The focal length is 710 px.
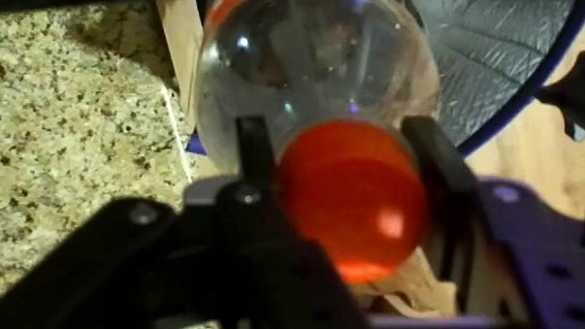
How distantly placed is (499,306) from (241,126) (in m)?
0.07

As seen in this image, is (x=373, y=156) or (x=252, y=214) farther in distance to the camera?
(x=373, y=156)

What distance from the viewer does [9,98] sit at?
0.61 meters

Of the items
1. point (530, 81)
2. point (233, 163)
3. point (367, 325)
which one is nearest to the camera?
point (367, 325)

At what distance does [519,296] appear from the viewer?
3.99 inches

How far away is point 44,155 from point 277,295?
1.920 ft

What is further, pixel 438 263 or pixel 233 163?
pixel 233 163

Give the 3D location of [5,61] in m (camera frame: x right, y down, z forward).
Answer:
(-0.254, -0.090, 0.601)

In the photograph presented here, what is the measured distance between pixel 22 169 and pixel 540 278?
602mm

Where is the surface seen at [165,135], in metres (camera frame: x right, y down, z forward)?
(-0.117, -0.027, 0.644)

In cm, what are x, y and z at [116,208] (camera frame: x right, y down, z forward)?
(-3.0, 0.8, 12.1)

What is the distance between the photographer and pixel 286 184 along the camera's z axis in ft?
0.49

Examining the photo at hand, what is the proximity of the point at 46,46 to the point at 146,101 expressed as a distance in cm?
10.1

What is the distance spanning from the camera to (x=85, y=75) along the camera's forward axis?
0.61 meters

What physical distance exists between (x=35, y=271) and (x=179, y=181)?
0.56m

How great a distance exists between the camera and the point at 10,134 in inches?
24.54

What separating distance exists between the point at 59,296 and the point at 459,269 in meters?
0.08

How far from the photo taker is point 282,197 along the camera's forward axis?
14.9cm

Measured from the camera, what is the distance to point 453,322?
0.340 ft

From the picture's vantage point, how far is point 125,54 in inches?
24.08

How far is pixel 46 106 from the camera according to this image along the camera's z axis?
620 millimetres

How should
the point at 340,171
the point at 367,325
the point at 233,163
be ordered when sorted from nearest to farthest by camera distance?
1. the point at 367,325
2. the point at 340,171
3. the point at 233,163

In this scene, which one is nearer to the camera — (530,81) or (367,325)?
(367,325)
